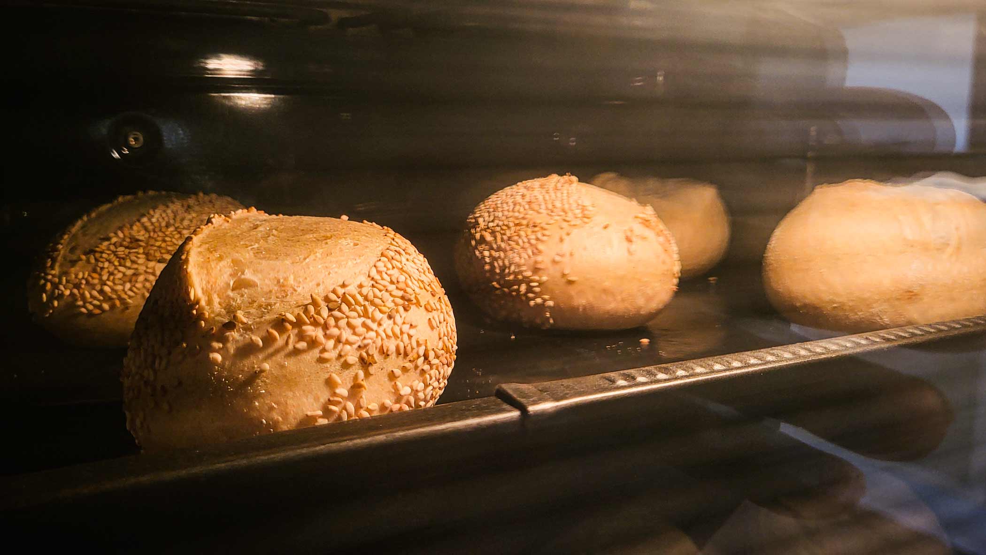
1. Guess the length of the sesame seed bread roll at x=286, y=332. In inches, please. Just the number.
4.2
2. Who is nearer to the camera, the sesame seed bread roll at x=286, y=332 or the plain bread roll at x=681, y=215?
sesame seed bread roll
